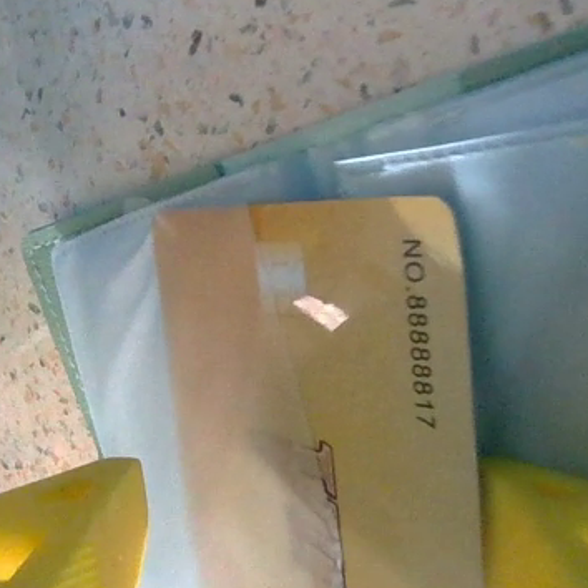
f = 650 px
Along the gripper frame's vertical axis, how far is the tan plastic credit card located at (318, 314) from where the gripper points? up: 2.3cm
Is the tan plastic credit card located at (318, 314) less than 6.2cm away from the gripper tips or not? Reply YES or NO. YES
